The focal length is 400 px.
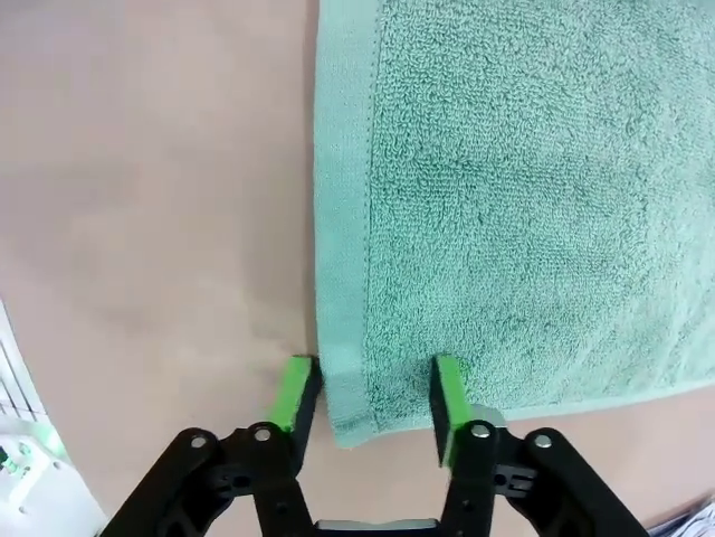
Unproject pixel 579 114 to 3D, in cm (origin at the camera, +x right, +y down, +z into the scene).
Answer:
(7.5, -5.6, 11.7)

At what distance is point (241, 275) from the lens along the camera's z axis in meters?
0.134

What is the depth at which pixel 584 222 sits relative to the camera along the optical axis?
133mm

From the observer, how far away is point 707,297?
0.152 meters

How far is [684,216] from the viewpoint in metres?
0.134

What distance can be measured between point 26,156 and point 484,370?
7.84 inches

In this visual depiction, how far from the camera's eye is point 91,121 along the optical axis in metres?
0.108

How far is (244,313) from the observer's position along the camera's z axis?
139 mm

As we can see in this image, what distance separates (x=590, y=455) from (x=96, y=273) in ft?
0.852

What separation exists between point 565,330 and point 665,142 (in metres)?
0.089

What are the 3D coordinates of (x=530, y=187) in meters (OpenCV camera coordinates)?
(0.058, -0.031, 0.128)

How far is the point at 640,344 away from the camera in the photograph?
159 millimetres

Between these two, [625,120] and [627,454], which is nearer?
[625,120]

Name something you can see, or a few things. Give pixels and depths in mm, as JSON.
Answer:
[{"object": "towel", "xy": [525, 190], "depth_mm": 128}]

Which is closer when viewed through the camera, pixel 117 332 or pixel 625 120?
pixel 625 120

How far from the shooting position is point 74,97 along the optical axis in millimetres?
104

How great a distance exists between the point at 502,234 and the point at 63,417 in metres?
0.219

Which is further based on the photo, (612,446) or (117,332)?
(612,446)
